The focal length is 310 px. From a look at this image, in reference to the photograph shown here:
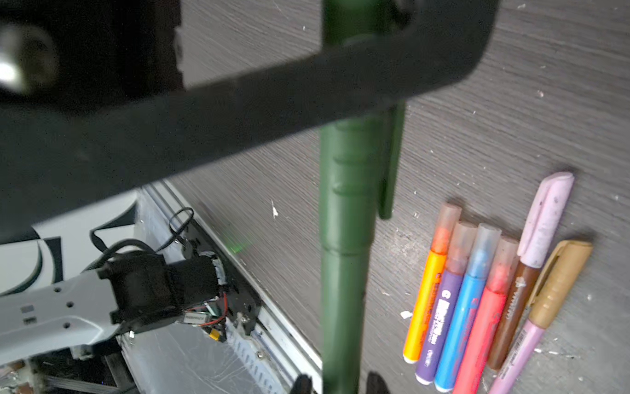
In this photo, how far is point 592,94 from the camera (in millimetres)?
169

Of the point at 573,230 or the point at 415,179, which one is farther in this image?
the point at 415,179

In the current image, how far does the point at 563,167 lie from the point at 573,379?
13.0cm

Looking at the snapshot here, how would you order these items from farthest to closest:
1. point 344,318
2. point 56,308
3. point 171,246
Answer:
point 171,246
point 56,308
point 344,318

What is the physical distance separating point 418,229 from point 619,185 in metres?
0.129

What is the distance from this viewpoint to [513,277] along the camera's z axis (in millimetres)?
196

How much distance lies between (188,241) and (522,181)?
18.19 inches

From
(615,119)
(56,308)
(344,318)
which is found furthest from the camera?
(56,308)

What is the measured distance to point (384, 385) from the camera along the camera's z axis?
0.267 feet

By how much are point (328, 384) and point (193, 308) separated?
1.441 feet

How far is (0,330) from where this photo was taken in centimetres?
28.1

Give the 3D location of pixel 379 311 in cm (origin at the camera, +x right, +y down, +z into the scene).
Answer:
(6.2, 10.3, 28.5)

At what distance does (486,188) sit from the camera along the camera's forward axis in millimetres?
212

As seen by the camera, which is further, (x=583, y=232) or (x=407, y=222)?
(x=407, y=222)

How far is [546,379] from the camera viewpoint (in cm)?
19.3

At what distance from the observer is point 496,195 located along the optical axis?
20.8 centimetres

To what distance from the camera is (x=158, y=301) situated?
375 mm

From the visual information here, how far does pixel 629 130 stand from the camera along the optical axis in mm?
158

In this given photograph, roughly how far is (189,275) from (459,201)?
13.92 inches

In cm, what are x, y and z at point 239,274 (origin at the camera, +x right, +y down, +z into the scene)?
(-10.4, 10.2, 44.0)

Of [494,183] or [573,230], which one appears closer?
[573,230]

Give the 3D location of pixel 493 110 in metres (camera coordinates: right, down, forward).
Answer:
(0.124, -0.056, 0.206)

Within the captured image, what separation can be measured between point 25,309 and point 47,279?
1.436 ft
